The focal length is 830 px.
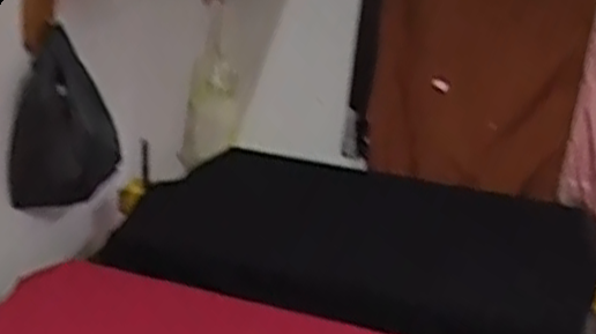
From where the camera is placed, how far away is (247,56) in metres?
1.615

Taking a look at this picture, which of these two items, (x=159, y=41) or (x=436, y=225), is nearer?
(x=436, y=225)

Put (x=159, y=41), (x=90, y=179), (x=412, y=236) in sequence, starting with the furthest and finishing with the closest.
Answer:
(x=159, y=41)
(x=412, y=236)
(x=90, y=179)

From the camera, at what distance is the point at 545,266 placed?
1234mm

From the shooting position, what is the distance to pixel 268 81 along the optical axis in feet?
5.341

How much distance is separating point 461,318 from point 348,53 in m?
0.571

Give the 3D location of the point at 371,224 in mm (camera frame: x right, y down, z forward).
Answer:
(115, 91, 1293)

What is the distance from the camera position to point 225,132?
1.626m

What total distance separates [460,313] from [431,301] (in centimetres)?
4.9

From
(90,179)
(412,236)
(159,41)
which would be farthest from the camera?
(159,41)

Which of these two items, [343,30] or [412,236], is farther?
[343,30]

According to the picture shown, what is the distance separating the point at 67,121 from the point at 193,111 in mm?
529

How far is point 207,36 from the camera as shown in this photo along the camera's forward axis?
1.608 metres

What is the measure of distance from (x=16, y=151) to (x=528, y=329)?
840mm

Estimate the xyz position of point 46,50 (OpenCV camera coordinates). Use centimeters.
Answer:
(-33.6, -15.6, 111.2)

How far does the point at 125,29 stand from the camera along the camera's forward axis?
5.099 ft

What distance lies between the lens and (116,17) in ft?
5.132

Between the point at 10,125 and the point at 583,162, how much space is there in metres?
0.947

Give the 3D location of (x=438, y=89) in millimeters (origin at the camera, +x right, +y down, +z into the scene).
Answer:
(248, -137, 1452)

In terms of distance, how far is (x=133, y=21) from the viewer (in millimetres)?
1554

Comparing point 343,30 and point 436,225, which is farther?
point 343,30

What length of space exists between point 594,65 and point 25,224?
918mm

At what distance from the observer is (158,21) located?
157.6 cm
